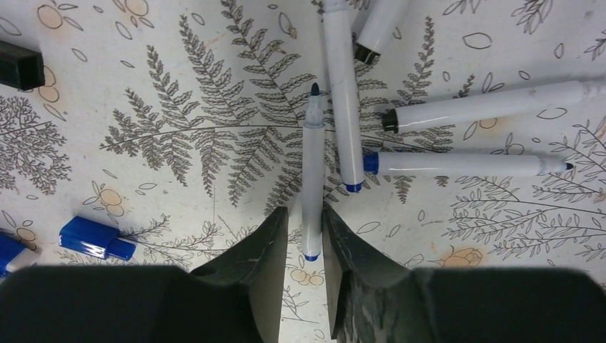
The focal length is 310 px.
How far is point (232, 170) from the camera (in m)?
0.14
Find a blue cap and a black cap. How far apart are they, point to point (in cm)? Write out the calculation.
Blue cap: pixel (93, 238), depth ≈ 15.4 cm
Black cap: pixel (18, 64), depth ≈ 11.1 cm
Difference across the image ≈ 7.2 cm
Depth difference = 15.4 - 11.1 = 4.3 cm
Distance = √(difference across the image² + depth difference²) = √(7.2² + 4.3²) = 8.4 cm
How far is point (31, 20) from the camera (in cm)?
11.4
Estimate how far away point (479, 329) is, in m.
0.03
